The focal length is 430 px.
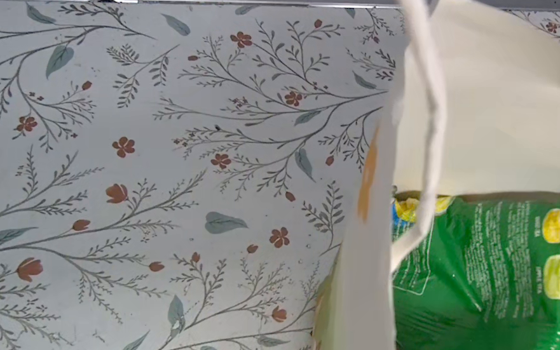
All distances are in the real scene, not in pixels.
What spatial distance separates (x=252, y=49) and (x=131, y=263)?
0.217 meters

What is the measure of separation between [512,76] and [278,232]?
261 mm

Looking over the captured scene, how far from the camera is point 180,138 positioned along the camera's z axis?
1.330ft

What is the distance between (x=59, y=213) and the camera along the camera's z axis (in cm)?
37.1

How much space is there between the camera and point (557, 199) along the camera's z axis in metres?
0.161

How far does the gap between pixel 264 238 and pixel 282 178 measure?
0.055 metres

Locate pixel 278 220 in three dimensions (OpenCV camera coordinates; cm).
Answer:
(0.1, 3.6, 37.1)

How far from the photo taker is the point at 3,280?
34.8cm

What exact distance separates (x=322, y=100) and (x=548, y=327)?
0.319 m

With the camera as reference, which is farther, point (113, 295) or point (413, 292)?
point (113, 295)

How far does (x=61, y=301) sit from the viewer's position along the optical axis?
34.0 cm

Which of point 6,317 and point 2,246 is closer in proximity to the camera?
point 6,317

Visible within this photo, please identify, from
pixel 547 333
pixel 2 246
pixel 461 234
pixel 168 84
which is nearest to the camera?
pixel 547 333

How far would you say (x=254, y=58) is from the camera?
1.471 feet

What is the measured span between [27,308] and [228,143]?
181 millimetres

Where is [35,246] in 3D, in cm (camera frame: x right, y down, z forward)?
(-16.7, 5.2, 35.9)

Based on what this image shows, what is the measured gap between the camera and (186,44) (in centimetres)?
45.2

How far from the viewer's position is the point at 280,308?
33.5 cm

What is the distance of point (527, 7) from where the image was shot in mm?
511

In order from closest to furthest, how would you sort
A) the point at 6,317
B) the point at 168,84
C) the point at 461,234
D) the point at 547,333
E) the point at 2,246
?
the point at 547,333, the point at 461,234, the point at 6,317, the point at 2,246, the point at 168,84

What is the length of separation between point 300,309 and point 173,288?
3.73 inches

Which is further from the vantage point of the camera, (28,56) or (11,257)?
(28,56)

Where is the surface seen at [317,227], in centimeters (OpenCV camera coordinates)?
(3.3, 4.2, 36.7)
